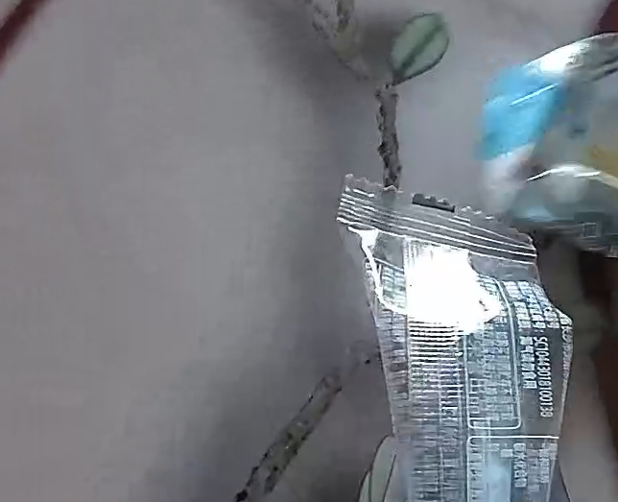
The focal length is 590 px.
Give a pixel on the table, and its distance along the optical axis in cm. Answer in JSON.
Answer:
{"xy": [50, 259], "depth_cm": 14.9}

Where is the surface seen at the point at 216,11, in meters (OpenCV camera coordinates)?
(-0.033, -0.077, 0.179)

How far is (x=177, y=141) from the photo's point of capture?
16.2 centimetres

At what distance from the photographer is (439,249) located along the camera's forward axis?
11.4 centimetres

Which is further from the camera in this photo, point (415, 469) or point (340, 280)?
point (340, 280)

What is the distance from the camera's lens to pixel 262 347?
0.14m

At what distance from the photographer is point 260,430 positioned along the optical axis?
138 millimetres

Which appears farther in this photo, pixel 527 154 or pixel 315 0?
pixel 315 0

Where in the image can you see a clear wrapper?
[463, 394]

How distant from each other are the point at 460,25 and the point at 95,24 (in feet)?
0.40

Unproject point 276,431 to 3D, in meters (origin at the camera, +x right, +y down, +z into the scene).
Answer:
(-0.009, 0.043, 0.138)

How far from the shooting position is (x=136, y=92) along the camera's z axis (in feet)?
0.55

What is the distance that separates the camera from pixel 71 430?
135mm

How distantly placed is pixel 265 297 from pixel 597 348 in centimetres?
9.3

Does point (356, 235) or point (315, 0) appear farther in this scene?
point (315, 0)

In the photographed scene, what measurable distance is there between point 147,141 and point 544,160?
0.11 metres

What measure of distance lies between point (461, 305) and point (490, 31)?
0.405 feet

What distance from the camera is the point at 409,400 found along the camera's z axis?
0.311ft

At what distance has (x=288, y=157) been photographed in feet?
0.53
